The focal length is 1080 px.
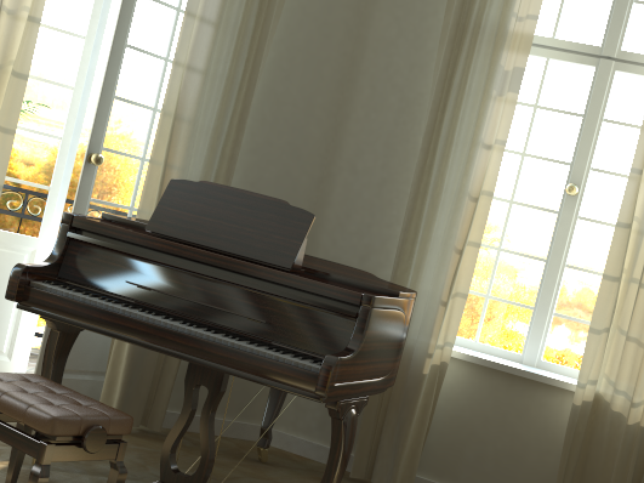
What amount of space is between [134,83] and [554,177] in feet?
8.07

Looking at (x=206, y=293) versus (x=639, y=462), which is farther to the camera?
(x=639, y=462)

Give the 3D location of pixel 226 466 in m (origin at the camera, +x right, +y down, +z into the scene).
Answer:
(-0.51, 1.20, 5.72)

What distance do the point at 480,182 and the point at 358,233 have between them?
884 millimetres

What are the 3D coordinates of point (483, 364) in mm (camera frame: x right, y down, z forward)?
(904, 690, 5962)

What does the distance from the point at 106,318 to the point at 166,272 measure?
33 cm

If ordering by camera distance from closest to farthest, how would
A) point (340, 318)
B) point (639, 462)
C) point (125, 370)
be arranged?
1. point (340, 318)
2. point (639, 462)
3. point (125, 370)

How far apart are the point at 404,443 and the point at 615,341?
1276 millimetres

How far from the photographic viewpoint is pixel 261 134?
6331mm

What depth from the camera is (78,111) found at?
629 cm

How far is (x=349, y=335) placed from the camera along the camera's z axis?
168 inches

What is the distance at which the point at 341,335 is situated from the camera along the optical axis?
4.27m

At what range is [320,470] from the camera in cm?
613

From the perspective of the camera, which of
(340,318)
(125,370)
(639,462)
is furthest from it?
(125,370)

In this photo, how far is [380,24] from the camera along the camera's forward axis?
6.42 meters

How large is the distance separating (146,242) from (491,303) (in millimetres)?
2467

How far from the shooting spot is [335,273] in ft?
15.3

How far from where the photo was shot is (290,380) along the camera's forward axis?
4.11 metres

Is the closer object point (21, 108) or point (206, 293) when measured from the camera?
point (206, 293)

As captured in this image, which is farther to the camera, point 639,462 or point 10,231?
point 10,231

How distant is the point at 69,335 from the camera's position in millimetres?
4928

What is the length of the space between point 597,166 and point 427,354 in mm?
1498

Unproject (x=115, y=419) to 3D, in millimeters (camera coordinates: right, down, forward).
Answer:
(-716, 621, 3791)
